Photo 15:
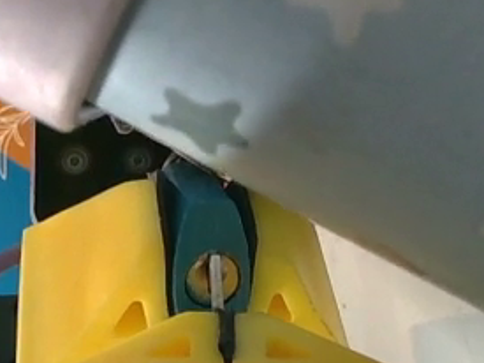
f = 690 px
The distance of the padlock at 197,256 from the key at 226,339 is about 1.9 cm.
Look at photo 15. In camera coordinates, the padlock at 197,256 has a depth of 10.0 cm.
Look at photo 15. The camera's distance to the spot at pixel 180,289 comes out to 10.0 cm.
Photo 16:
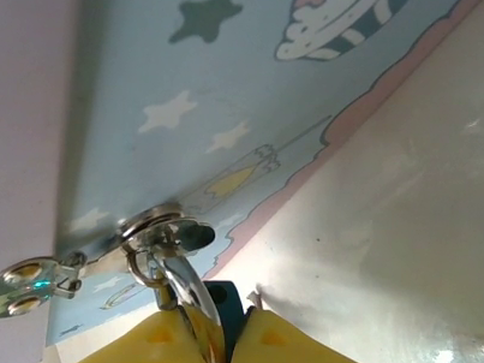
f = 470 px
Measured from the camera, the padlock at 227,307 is 8.9 cm away.
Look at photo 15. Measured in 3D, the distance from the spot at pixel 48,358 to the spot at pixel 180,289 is 2.4 cm.
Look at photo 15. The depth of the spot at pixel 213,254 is 10.0 cm.
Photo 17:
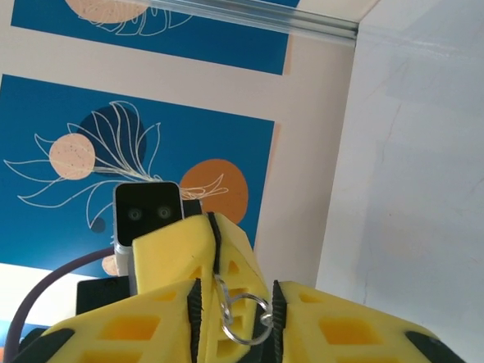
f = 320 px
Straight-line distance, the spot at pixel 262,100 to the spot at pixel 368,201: 35.1 cm.
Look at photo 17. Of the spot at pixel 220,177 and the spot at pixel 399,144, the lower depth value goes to the spot at pixel 399,144.
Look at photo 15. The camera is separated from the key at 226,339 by 8.3 cm.
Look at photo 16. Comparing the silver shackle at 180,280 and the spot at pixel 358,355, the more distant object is the spot at pixel 358,355.
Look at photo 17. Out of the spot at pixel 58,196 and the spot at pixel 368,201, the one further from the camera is the spot at pixel 58,196.
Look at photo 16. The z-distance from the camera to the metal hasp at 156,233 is 8.9 cm.
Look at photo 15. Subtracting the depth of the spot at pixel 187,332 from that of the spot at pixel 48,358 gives 2.2 cm.
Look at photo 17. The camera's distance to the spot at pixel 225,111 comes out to 73.0 cm.
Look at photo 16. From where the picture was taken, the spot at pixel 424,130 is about 8.0 cm away.
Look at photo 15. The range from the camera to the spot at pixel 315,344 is 8.3 cm.
